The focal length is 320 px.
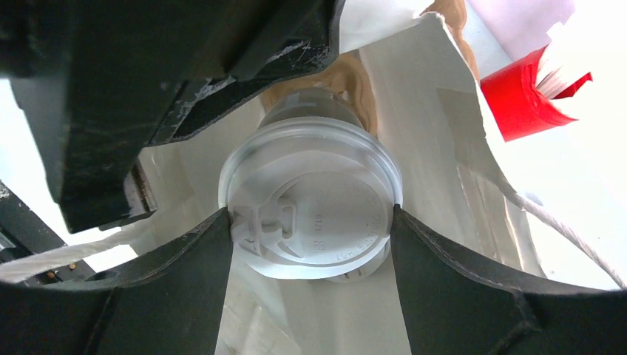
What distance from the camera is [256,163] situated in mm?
130

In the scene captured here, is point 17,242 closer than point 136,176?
No

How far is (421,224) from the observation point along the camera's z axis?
0.118 meters

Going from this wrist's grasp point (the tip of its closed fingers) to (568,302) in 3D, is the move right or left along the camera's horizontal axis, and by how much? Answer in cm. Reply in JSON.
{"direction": "right", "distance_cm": 3.7}

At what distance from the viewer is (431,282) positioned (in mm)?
95

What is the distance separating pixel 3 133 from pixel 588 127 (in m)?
0.856

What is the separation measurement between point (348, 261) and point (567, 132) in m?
0.669

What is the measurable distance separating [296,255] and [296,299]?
0.155m

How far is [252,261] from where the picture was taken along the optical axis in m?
0.151

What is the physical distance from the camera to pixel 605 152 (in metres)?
0.592

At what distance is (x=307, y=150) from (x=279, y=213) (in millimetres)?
33

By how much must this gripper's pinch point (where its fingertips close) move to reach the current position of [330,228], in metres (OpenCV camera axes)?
(0.008, 0.007, 0.000)

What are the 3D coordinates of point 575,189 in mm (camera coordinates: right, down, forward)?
(495, 23, 601)

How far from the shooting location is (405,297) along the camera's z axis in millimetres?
121

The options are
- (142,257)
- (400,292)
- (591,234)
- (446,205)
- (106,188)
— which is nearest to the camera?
(106,188)

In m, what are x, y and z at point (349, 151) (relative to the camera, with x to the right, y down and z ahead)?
(0.014, -0.011, 0.132)

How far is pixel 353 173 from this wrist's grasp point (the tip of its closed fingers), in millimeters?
30

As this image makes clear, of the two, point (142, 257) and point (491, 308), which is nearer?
point (491, 308)

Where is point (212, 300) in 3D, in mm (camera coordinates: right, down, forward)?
(-36, 43, 110)

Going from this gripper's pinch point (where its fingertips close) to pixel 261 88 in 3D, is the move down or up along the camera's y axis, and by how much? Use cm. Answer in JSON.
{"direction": "up", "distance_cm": 4.7}

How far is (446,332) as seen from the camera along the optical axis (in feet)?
0.276

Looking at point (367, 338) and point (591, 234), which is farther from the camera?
point (591, 234)

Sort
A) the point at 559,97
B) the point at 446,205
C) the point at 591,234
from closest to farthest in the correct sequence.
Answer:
the point at 446,205, the point at 559,97, the point at 591,234

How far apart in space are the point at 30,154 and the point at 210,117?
33.4 centimetres

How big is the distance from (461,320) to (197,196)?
0.756 feet

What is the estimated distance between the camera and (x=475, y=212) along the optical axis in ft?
0.905

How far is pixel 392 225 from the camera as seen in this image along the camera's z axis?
5.63 inches
